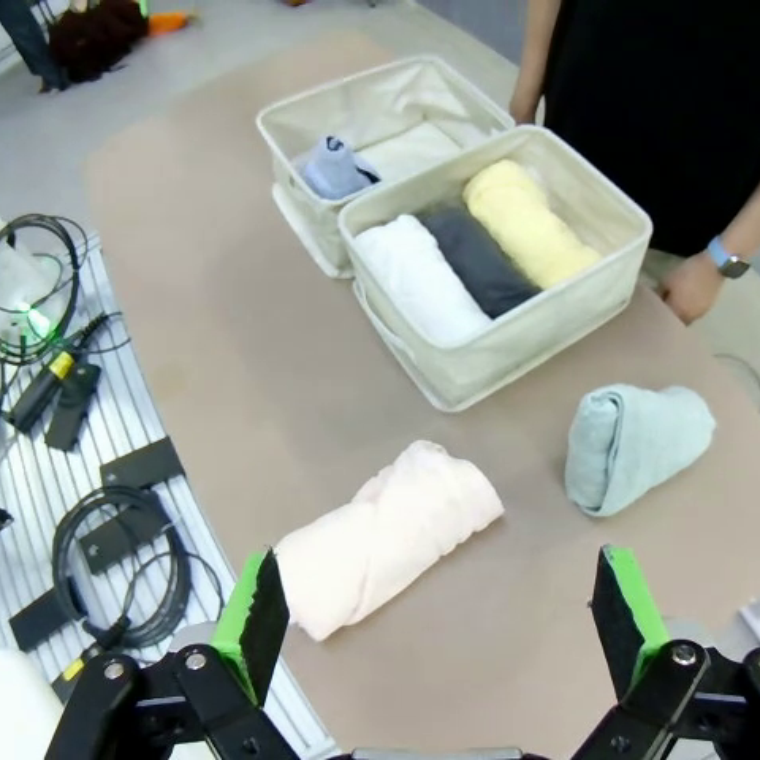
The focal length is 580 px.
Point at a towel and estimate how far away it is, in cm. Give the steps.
Position in the image: (366, 550)
Edges: (353, 499), (413, 580)
Apparent size = sqrt((413 - 353)^2 + (580 - 499)^2) = 101 px
Real size: about 9.4 cm
Distance = focal length * real size / apparent size = 580 * 9.4 / 101 = 54.0 cm
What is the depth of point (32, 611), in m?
0.647
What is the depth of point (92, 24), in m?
2.345
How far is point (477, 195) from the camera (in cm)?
66.4
